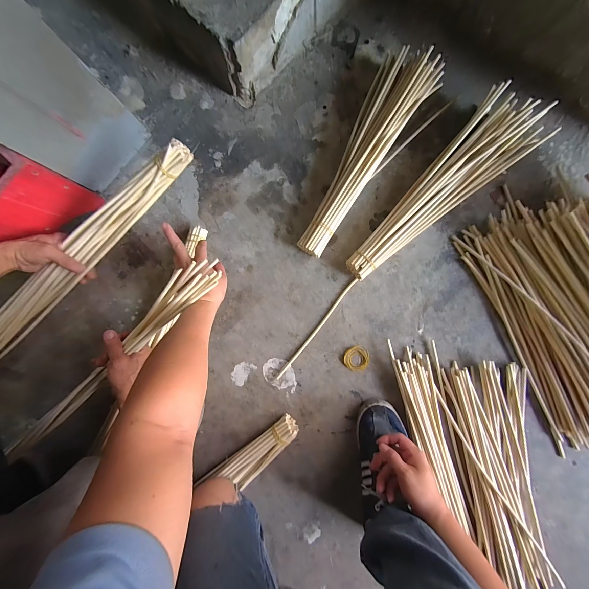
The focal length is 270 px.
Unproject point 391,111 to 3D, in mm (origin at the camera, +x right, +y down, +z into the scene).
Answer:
(194, -363, 537)

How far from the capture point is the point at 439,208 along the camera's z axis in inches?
21.28

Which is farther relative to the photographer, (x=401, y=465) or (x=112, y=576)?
(x=401, y=465)

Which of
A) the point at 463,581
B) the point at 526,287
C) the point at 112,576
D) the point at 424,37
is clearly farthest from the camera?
the point at 424,37

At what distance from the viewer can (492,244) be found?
1.809 ft

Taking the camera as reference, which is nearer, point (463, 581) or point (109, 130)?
point (463, 581)

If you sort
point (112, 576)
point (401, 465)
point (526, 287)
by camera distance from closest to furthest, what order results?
point (112, 576), point (401, 465), point (526, 287)

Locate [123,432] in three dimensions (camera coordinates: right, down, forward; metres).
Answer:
(-0.155, 0.125, 0.246)

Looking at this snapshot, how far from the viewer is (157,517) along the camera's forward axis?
20.5 centimetres

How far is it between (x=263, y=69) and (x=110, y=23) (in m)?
0.40

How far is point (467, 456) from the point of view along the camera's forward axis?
0.55 m

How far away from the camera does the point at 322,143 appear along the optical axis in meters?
0.61

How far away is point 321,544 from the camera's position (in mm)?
584

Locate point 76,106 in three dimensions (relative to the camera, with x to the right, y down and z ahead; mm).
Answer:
(-375, -324, 468)

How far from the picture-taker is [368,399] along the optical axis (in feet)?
1.93

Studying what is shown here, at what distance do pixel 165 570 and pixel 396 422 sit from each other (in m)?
0.47

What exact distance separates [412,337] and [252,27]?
672 mm

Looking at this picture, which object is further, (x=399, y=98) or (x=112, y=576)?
(x=399, y=98)

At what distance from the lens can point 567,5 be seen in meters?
0.47

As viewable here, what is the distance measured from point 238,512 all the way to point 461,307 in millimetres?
593

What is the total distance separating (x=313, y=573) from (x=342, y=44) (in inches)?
45.83

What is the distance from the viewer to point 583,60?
0.51m

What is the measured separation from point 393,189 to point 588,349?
47.6cm
